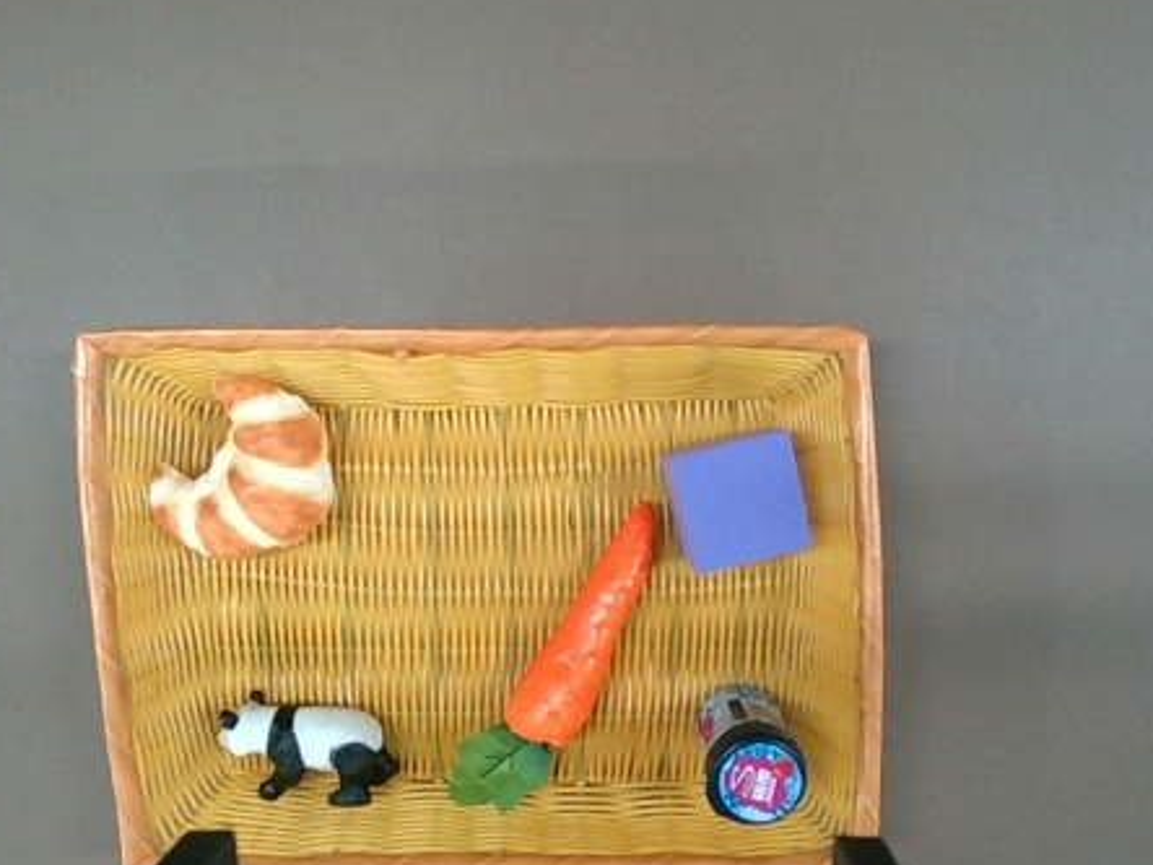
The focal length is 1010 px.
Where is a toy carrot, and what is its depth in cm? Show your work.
Position in the image: (505, 762)
Opposite edges: (473, 804), (651, 561)
Apparent span = √((651 - 473)² + (804 - 561)²) = 301 px
Physical span ≈ 15.8 cm
Depth = focal length × physical span / apparent span = 1010 × 15.8 / 301 = 53.0 cm
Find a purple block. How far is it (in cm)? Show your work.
Position in the image: (736, 489)
Opposite edges: (674, 515), (801, 487)
Apparent span = √((801 - 674)² + (515 - 487)²) = 130 px
Physical span ≈ 6.4 cm
Depth = focal length × physical span / apparent span = 1010 × 6.4 / 130 = 49.7 cm
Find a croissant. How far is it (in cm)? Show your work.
Position in the image: (263, 492)
Opposite edges: (201, 555), (301, 400)
Apparent span = √((301 - 201)² + (555 - 400)²) = 184 px
Physical span ≈ 9.7 cm
Depth = focal length × physical span / apparent span = 1010 × 9.7 / 184 = 53.2 cm
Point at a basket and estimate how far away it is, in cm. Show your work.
Position in the image: (494, 450)
Opposite edges: (92, 602), (881, 602)
Apparent span = 881 - 92 = 789 px
Physical span ≈ 39.6 cm
Depth = focal length × physical span / apparent span = 1010 × 39.6 / 789 = 50.7 cm
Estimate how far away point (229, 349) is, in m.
0.50
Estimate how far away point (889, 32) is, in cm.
54.2
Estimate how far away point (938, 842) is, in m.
0.59
